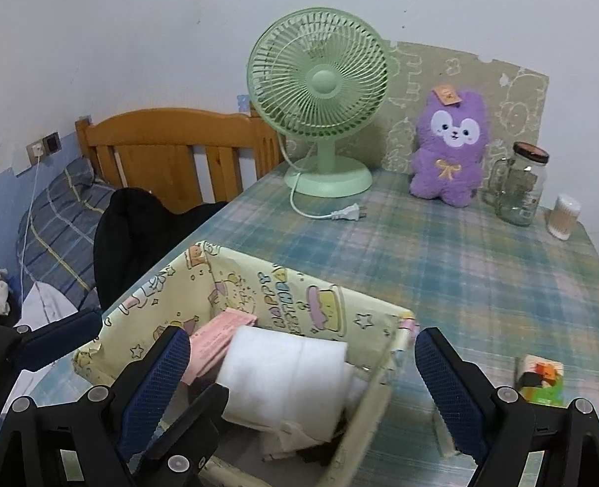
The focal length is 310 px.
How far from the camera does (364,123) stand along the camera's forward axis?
1.488 ft

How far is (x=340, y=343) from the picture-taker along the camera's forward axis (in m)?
0.198

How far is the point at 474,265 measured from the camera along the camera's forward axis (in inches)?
14.74

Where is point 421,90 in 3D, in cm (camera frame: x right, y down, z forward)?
(23.8, -30.0, 51.0)

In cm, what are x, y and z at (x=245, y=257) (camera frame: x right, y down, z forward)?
(-4.4, 1.2, 24.8)

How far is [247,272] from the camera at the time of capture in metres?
0.249

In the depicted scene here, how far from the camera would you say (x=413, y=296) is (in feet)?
1.106

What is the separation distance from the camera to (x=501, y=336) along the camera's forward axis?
0.274 m

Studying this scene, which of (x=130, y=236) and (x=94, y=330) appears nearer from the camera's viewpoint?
(x=94, y=330)

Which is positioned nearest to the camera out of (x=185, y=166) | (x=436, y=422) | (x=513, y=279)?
(x=436, y=422)

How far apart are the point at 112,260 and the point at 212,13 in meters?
0.675

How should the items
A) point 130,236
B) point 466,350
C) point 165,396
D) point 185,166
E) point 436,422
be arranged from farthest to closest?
point 185,166
point 130,236
point 466,350
point 436,422
point 165,396

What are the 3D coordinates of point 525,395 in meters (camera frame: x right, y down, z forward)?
(0.202, 0.134, 0.191)

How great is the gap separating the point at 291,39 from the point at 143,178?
807 millimetres

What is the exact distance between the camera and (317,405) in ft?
0.561

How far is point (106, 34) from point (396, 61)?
926 millimetres

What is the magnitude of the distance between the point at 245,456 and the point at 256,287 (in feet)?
0.463

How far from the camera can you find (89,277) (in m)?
0.703

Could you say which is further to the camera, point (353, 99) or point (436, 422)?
point (353, 99)

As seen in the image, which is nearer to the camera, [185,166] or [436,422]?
[436,422]

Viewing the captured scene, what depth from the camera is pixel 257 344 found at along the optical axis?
20.4 cm

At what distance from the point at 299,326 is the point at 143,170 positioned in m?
0.926

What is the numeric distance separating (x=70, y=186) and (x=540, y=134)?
1.428 meters
